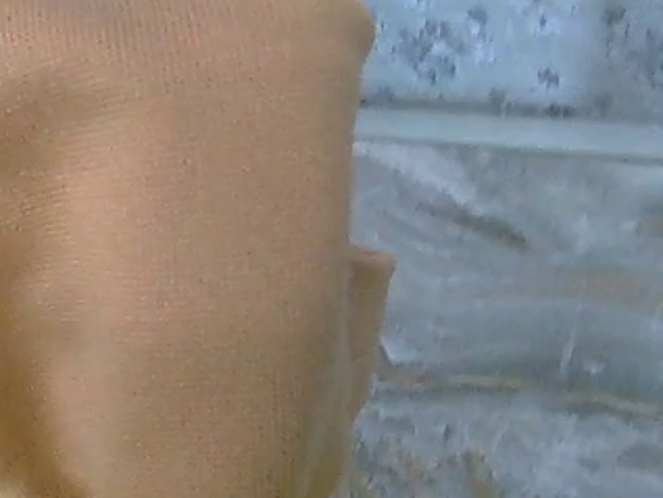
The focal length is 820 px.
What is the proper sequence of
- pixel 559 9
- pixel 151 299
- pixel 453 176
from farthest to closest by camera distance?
1. pixel 453 176
2. pixel 559 9
3. pixel 151 299

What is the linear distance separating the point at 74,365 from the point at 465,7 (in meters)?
0.367

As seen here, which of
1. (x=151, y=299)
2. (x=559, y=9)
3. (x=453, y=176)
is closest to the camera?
(x=151, y=299)

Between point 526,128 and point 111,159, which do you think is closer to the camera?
point 111,159

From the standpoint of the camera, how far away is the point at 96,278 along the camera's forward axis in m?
0.070

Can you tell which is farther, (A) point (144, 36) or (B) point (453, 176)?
(B) point (453, 176)

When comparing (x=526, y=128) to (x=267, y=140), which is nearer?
(x=267, y=140)

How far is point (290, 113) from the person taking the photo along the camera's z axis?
0.230ft

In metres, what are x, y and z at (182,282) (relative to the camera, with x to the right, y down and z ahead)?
(-0.013, 0.003, 0.068)

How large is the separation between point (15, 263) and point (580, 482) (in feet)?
1.088

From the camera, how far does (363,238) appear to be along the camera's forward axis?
0.442 meters

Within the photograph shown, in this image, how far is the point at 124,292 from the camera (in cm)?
6.9

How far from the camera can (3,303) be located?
0.075 metres

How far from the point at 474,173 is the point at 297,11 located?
38.0 cm

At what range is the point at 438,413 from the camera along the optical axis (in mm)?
388

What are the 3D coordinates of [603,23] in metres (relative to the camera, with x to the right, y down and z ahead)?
(0.123, -0.103, 0.396)

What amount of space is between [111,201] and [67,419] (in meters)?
0.022

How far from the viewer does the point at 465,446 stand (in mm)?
379

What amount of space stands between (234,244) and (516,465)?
0.328m

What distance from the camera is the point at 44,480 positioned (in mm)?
79

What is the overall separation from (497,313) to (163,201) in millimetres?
350

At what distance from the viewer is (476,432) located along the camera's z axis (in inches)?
14.99

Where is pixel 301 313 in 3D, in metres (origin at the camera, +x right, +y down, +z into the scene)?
(-0.003, 0.005, 0.070)
